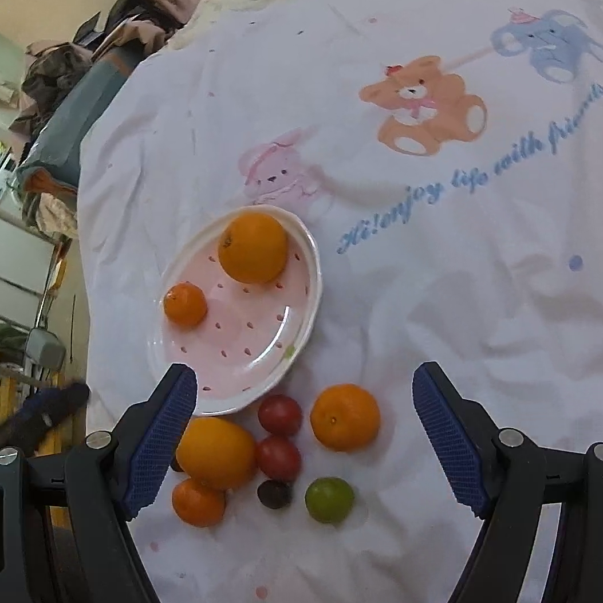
Does the small mandarin at (185, 304) fall short of being as far from the camera as the green lime at (330, 499)?
no

If the camera's far clipping plane were pulled steadily inward, which of the small mandarin at (185, 304) or the green lime at (330, 499) would get clipped first?
the small mandarin

If a sheet were pulled sideways across the picture so it covered the small mandarin at (185, 304) before the green lime at (330, 499), which side would it come from, right or left?
left

Would a gripper nudging the small mandarin at (185, 304) straight to the image's closest side edge push it left or right?
left

Zoomed in at the bottom of this image and scrolling up, which of the small mandarin at (185, 304) or the green lime at (330, 499) comes into view first?
the green lime

